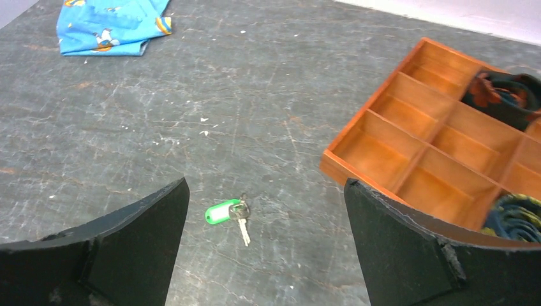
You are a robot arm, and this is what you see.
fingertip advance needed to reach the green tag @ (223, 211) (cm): 8.0
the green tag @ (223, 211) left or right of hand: left
